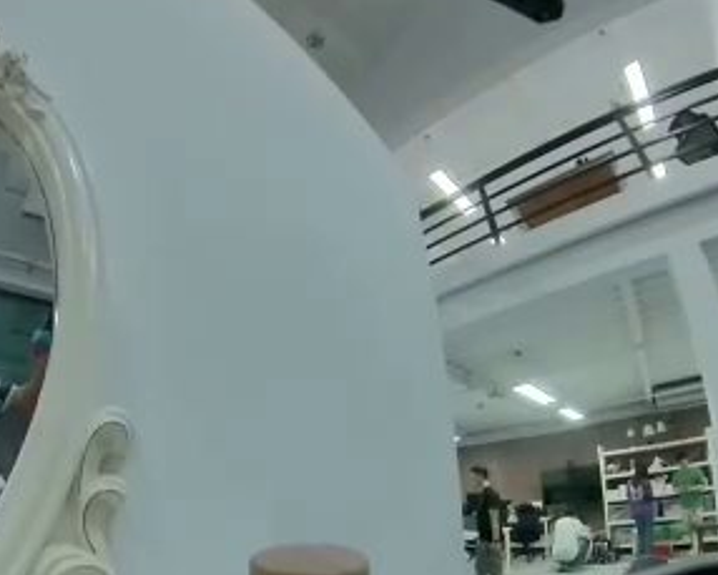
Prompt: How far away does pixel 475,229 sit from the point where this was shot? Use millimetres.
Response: Depth: 3639 mm.

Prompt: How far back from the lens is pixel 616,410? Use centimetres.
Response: 537.6 cm from the camera.

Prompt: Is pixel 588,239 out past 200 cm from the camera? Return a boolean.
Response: true

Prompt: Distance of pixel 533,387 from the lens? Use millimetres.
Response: Maybe 4581 mm.

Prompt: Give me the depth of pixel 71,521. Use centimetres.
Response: The depth is 21.6 cm.

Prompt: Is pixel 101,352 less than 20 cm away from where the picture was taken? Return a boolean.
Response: false

